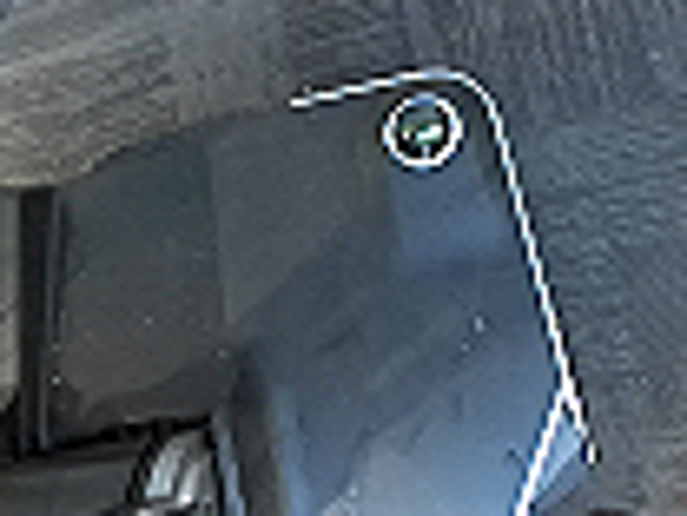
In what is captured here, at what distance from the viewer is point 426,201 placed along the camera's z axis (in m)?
0.431

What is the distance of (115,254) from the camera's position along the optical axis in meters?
0.520

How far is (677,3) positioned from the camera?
2.247ft

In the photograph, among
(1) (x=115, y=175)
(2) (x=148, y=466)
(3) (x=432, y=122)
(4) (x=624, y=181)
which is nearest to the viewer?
(2) (x=148, y=466)

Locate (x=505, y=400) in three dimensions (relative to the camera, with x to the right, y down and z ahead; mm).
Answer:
(107, 94, 390)

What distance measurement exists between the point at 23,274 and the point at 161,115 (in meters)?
0.361

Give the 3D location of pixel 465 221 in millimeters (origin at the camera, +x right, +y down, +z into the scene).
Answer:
(87, -26, 422)

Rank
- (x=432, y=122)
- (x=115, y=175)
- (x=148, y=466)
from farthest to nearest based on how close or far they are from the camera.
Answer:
1. (x=115, y=175)
2. (x=432, y=122)
3. (x=148, y=466)

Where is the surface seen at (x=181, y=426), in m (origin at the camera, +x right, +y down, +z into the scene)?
(-0.128, 0.133, 0.448)

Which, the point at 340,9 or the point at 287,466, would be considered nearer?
the point at 287,466

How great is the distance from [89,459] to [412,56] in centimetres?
58.9

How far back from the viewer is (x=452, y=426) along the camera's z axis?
0.393m

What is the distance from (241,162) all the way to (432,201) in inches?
6.31

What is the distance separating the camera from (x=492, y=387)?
1.292 feet

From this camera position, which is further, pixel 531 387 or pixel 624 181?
pixel 624 181

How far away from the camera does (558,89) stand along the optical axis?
27.56 inches

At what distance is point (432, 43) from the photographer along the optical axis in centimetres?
73.2

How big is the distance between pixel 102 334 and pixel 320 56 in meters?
0.459

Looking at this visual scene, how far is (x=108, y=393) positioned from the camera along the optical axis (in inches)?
18.69

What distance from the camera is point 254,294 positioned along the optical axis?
1.456 feet

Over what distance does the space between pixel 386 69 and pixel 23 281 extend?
49.1 centimetres

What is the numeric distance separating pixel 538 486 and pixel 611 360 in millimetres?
330
